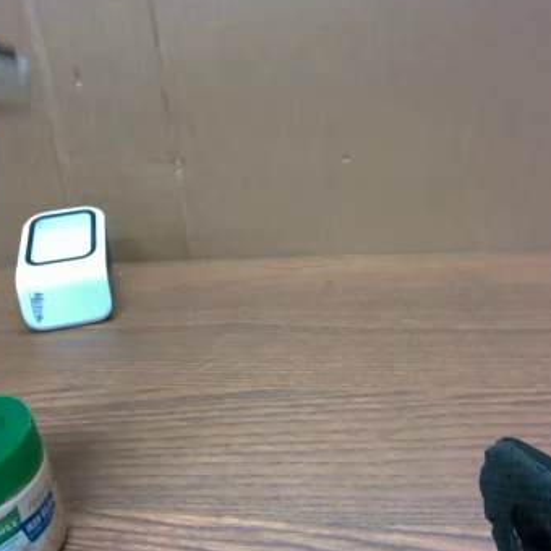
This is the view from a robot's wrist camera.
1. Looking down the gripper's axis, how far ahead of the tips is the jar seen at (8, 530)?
About 4.3in.
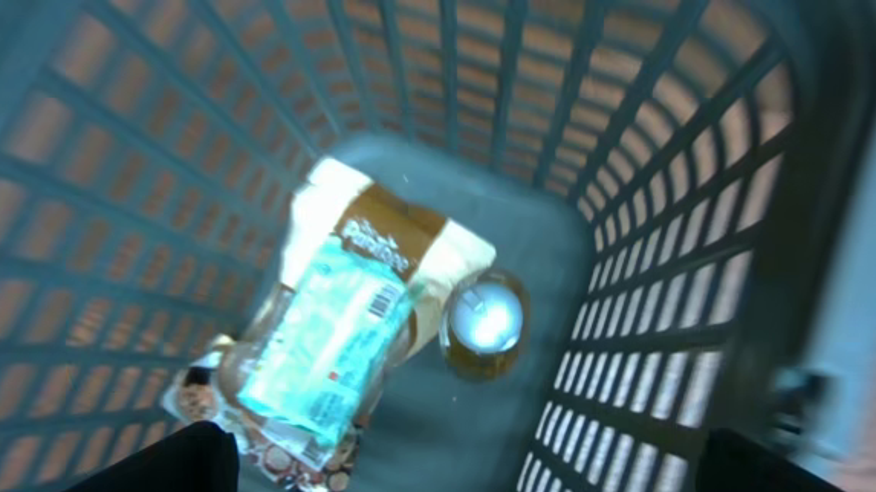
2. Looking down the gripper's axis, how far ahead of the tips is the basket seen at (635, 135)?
About 7.9in.
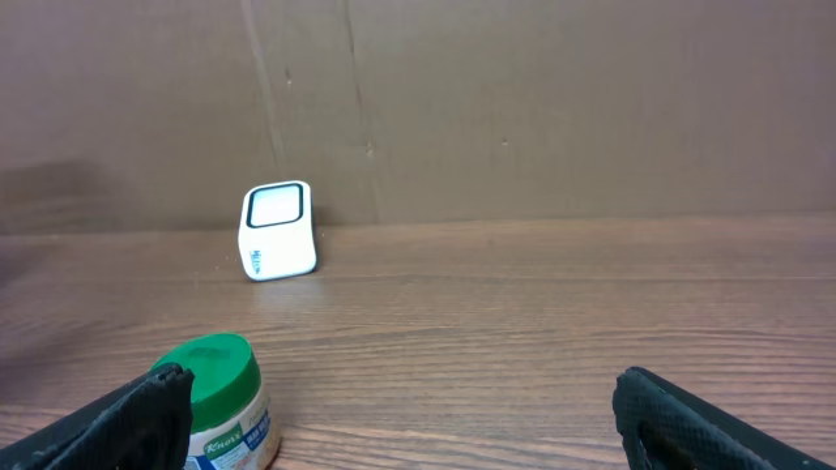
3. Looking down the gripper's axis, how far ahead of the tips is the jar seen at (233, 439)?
About 4.3in.
